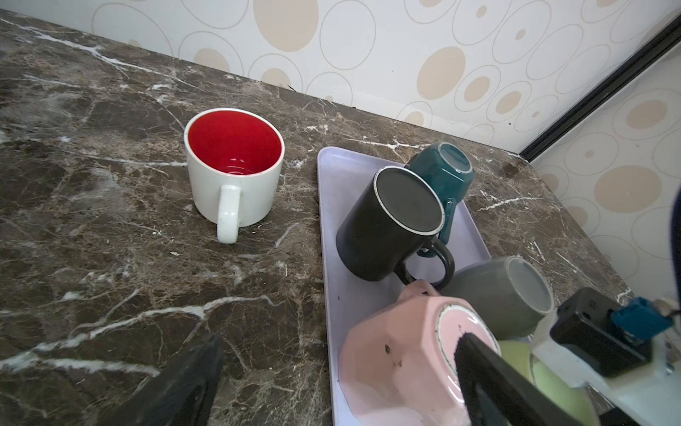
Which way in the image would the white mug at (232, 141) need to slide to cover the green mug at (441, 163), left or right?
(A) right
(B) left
(A) right
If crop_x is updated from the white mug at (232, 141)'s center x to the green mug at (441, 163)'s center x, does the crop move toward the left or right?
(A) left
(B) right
(B) right
